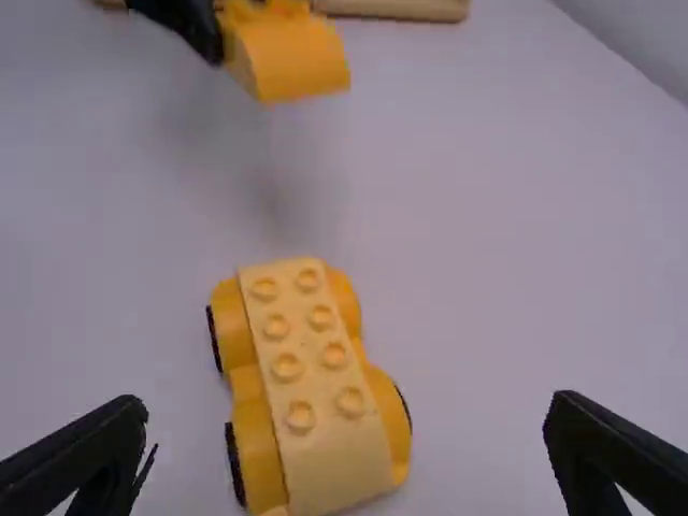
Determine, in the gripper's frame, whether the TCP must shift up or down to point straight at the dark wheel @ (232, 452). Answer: Down
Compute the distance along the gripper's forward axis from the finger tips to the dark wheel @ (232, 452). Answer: 2.5 centimeters
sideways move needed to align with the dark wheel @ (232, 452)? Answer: Left 3.7 centimeters
